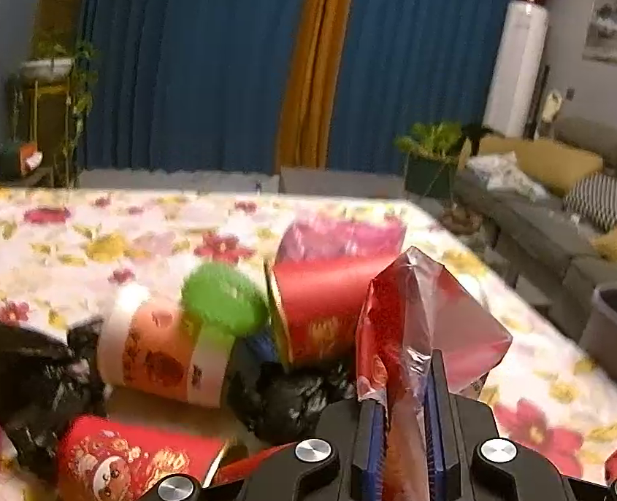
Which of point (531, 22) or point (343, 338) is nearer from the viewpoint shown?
point (343, 338)

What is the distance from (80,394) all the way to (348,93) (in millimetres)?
3137

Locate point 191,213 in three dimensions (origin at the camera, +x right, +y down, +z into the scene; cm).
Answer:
(-15.3, -4.8, 56.6)

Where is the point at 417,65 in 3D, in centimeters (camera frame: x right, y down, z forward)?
(76.1, -138.6, 305.3)

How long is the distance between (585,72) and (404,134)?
4.761 feet

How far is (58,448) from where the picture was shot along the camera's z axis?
0.551ft

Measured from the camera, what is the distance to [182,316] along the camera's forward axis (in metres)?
0.256

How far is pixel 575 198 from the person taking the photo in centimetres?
208.1

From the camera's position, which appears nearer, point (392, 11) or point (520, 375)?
point (520, 375)

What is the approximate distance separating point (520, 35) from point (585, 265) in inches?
85.37

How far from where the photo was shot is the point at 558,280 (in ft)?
5.275

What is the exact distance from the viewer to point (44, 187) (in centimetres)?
174.0

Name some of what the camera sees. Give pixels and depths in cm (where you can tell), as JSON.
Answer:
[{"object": "white-rimmed cup", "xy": [163, 354], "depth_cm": 24.1}, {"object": "red plastic bag", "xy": [434, 326]}, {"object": "green wad", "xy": [225, 297], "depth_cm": 25.3}, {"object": "floral cloth", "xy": [46, 246], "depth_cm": 43.9}]

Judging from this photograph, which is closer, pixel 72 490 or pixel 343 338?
pixel 72 490

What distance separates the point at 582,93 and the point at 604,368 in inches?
121.34

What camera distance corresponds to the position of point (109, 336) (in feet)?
0.779

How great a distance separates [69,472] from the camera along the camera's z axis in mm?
164

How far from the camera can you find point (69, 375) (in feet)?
0.756
